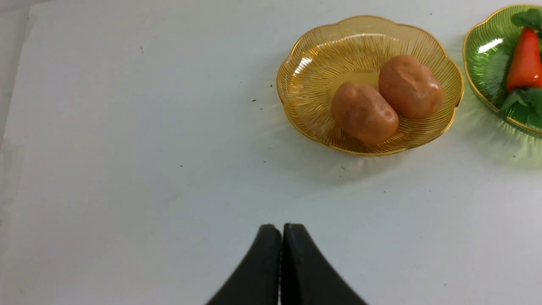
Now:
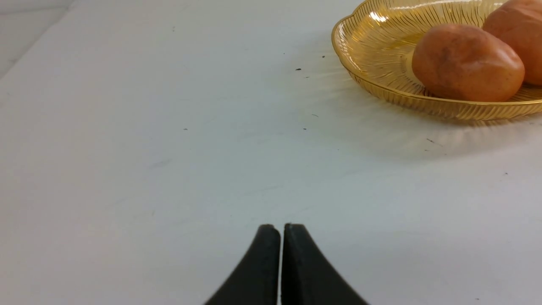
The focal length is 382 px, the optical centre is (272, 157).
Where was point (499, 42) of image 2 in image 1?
[383, 103]
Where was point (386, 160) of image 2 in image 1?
[316, 186]
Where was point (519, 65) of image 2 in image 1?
[393, 119]
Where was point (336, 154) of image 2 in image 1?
[285, 183]
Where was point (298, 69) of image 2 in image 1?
[253, 100]
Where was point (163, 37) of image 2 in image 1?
[135, 61]
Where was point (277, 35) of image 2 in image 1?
[232, 59]
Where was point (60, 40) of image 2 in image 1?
[41, 64]
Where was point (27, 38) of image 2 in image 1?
[8, 62]
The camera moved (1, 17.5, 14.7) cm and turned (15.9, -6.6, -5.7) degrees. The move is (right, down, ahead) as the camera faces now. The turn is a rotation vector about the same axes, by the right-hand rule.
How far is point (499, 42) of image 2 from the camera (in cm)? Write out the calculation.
Match in image 1: (383, 103)
Lens distortion: small
Corrected for the turn = (383, 103) rotated by (-15.9, 6.6, 5.7) degrees = (433, 224)
Shift in y = 224 − 42 = 182 px
Pixels from centre = 224 − 157 = 67 px
Depth = (focal length × move down − pixels from centre × move ahead) / shift = (382 × 17.5 − 67 × 14.7) / 182 = (6685 − 984.9) / 182 = 5700.1 / 182 = 31.3 cm
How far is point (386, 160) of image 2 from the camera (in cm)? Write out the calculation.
Match in image 1: (316, 186)
Lens distortion: small
Corrected for the turn = (316, 186) rotated by (-15.9, 6.6, 5.7) degrees = (357, 307)
Shift in y = 307 − 160 = 147 px
Pixels from centre = 307 − 157 = 150 px
Depth = (focal length × move down − pixels from centre × move ahead) / shift = (382 × 17.5 − 150 × 14.7) / 147 = (6685 − 2205) / 147 = 4480 / 147 = 30.5 cm
